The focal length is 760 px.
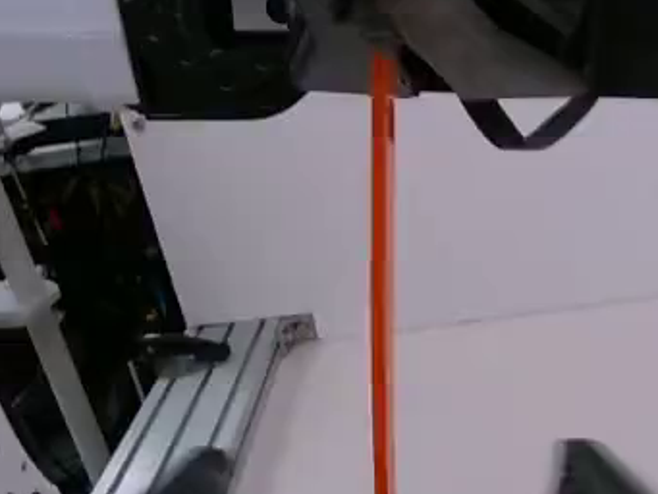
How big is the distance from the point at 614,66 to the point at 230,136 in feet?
2.40

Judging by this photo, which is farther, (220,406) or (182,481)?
(220,406)

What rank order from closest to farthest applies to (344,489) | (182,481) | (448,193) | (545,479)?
(182,481) → (545,479) → (344,489) → (448,193)

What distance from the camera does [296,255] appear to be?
0.89 m

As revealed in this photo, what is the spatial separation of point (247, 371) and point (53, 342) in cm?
50.7

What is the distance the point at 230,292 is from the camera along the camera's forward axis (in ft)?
3.02

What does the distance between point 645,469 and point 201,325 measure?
0.54 m

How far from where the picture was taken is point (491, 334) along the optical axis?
0.85m

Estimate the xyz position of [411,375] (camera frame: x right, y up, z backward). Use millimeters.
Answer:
(90, -138, -821)

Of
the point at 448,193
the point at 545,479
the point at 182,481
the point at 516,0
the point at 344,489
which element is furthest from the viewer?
the point at 448,193

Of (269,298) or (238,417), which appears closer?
(238,417)

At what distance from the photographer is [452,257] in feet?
2.81

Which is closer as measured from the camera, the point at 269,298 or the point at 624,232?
the point at 624,232

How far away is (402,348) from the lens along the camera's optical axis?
87.2cm

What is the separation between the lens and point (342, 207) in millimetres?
849

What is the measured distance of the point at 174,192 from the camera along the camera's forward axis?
2.865 ft

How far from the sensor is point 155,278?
1.90m

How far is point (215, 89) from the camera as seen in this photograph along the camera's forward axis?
22.4cm

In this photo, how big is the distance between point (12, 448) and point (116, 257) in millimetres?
1587

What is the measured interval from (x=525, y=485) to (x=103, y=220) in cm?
150.7

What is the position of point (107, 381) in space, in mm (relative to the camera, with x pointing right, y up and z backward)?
(-569, -344, -2024)

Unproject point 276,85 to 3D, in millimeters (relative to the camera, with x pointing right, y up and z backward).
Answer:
(-15, 46, -216)

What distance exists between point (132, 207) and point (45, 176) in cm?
21.9
